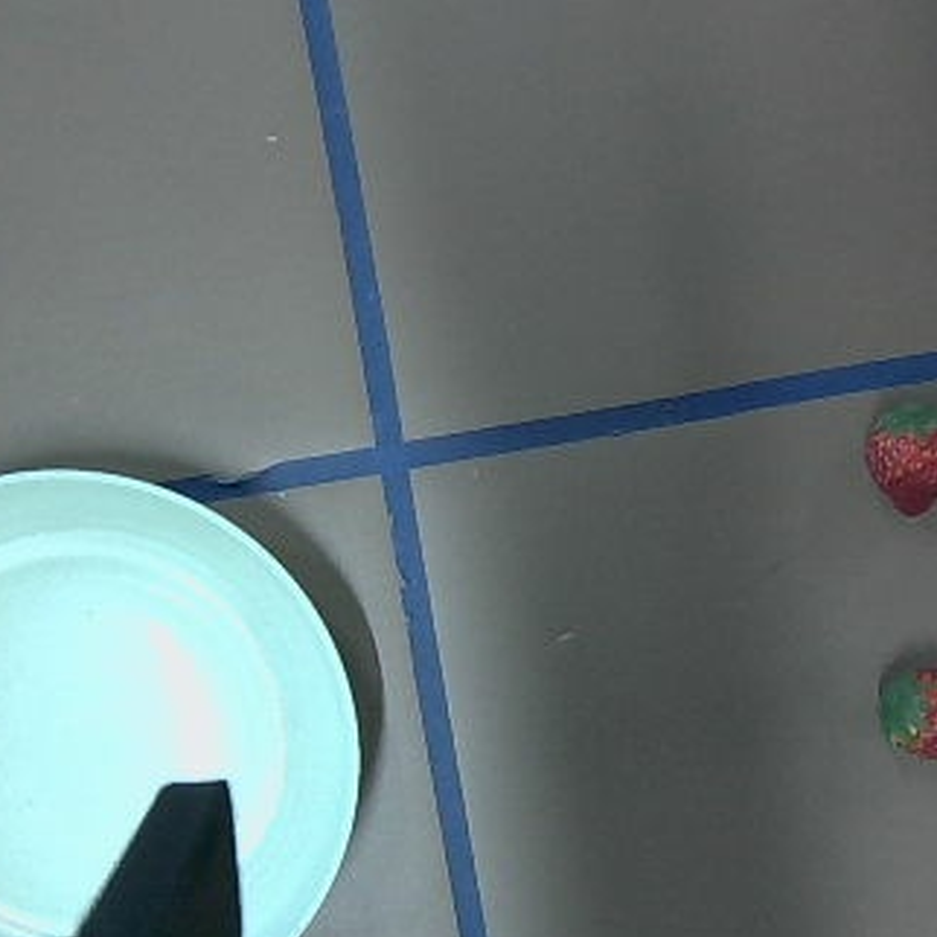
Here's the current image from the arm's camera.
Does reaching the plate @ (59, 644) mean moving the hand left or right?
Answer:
Left.
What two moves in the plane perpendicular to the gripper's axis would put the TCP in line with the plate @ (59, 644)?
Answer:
Left: 18.2 cm, down: 7.8 cm.
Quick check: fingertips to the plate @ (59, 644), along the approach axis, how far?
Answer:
28.7 cm.
